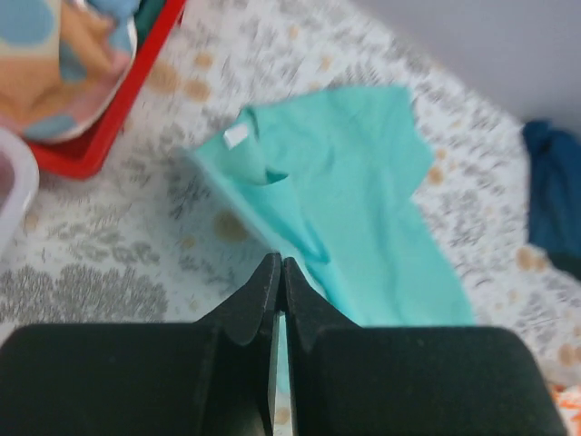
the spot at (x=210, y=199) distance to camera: 0.40 m
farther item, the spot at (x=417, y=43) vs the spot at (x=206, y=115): the spot at (x=417, y=43)
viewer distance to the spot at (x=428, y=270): 0.50 m
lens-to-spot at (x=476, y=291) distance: 0.53 m
